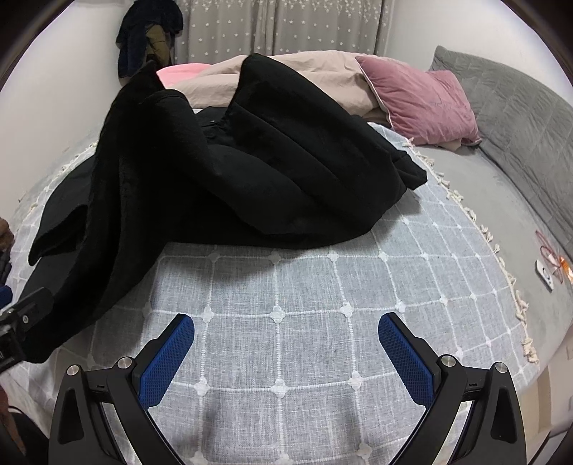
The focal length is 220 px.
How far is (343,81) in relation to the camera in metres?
0.67

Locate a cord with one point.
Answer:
[544, 251]

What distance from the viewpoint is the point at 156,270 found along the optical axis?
8.47 inches

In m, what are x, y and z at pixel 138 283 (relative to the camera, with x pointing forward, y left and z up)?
(0.202, 0.166, -0.037)

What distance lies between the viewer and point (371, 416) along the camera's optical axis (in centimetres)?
14.4

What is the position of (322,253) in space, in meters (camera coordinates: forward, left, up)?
(0.257, -0.040, -0.003)

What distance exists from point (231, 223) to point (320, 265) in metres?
0.11

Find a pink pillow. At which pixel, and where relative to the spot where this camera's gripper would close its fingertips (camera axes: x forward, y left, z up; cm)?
(423, 100), offset (46.1, -52.1, 61.9)

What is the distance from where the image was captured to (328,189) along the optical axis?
0.22 m

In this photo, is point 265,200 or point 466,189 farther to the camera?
point 466,189

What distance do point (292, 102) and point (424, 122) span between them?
75.3 centimetres

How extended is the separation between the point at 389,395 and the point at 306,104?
29.2cm

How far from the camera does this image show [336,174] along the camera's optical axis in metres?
0.21

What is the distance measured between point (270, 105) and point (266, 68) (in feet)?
0.15

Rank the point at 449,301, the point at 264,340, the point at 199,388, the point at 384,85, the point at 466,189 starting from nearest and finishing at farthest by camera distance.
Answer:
the point at 199,388
the point at 264,340
the point at 449,301
the point at 466,189
the point at 384,85

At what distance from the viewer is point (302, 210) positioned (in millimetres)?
232

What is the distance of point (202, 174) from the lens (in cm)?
15.4

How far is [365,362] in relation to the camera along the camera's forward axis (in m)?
0.18

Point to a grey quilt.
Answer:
(519, 118)

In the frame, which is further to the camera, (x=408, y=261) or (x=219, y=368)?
(x=408, y=261)
